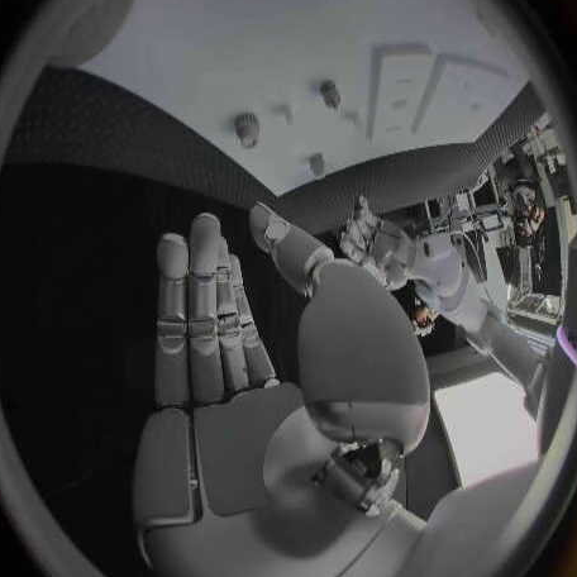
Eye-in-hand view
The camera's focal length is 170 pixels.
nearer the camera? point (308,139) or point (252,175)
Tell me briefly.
Of point (308,139) and point (252,175), the one in front from the camera's view is point (308,139).

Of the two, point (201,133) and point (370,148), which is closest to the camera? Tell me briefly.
From the camera's viewpoint, the closer of point (201,133) and point (370,148) is point (201,133).

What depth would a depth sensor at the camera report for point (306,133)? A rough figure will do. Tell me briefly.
From the lens, point (306,133) is about 162 mm away.

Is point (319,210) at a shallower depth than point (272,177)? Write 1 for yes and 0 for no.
0

